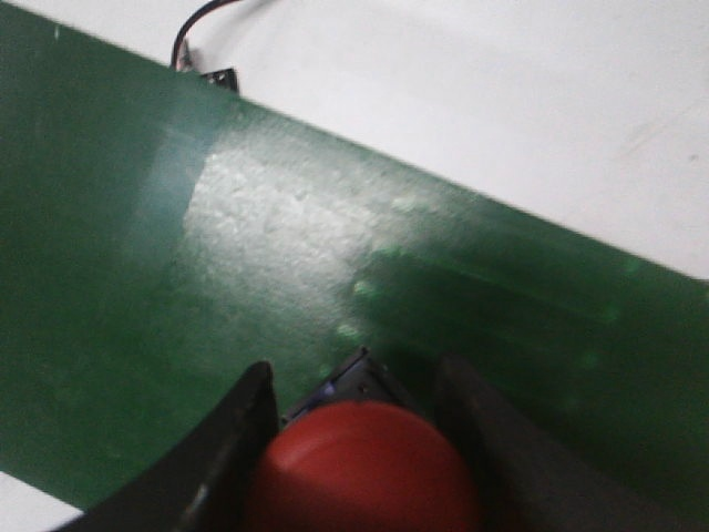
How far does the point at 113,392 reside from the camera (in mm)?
186

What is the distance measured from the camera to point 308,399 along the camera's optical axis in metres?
0.137

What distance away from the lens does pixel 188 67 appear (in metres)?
0.249

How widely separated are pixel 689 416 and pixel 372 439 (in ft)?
0.428

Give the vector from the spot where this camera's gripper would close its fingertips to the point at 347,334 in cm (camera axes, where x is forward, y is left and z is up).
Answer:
(6.2, 0.4, 0.5)

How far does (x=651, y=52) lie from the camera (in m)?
0.240

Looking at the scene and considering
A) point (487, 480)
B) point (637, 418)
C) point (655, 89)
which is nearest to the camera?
point (487, 480)

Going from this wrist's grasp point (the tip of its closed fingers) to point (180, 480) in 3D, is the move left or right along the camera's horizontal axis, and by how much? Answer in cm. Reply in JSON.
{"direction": "left", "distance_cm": 2.5}

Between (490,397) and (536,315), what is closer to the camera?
(490,397)

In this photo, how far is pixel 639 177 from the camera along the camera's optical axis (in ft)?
0.777

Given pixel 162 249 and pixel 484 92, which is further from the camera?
pixel 484 92

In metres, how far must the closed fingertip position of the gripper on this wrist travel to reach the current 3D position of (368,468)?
0.034

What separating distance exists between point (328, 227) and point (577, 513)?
0.127m

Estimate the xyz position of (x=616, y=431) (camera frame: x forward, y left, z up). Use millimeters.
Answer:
(170, -82, -55)

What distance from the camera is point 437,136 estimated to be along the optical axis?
0.808ft

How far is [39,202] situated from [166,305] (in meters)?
0.058

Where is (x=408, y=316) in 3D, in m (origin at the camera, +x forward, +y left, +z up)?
(0.176, -0.018, -0.020)

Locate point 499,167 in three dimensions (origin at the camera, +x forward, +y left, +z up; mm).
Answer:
(243, -66, 38)

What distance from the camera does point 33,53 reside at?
0.626 ft

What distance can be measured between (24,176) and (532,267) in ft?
0.570

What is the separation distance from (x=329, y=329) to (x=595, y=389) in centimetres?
8.5

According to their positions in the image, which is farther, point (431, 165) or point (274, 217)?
point (431, 165)

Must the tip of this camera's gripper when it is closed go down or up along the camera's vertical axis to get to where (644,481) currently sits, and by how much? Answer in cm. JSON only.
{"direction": "down", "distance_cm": 3.8}

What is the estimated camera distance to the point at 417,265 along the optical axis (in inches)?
6.93

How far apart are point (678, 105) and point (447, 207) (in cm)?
13.6

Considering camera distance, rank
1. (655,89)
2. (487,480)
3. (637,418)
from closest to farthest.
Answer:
(487,480)
(637,418)
(655,89)

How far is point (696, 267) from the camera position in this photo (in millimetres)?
231
